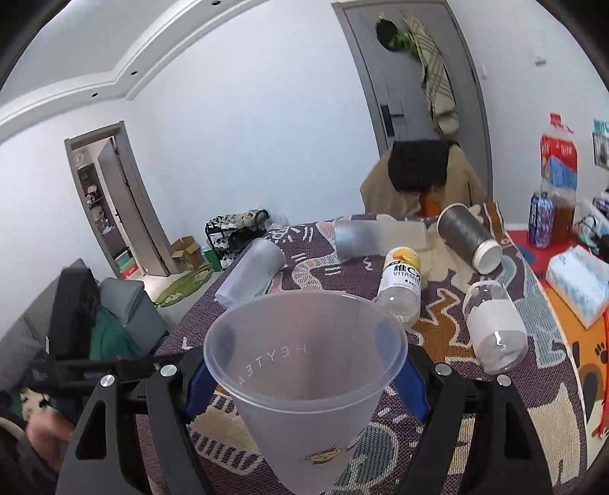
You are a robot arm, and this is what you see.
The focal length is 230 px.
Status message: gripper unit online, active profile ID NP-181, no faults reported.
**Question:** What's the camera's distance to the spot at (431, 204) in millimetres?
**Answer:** ~869 millimetres

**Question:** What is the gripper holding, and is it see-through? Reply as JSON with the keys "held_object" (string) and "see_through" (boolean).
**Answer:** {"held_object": "plastic cup", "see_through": true}

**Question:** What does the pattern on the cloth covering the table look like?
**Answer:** The cloth has a dark purplish background with woven patches and wavy shapes in cream, brown and grey-green.

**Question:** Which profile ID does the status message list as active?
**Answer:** The active profile ID is NP-181.

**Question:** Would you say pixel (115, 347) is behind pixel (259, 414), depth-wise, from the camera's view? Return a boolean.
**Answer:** true

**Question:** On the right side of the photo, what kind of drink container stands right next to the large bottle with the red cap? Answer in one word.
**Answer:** Can

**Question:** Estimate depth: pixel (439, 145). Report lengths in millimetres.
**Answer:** ~762 millimetres

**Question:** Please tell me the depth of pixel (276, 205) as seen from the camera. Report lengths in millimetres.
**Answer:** ~2035 millimetres

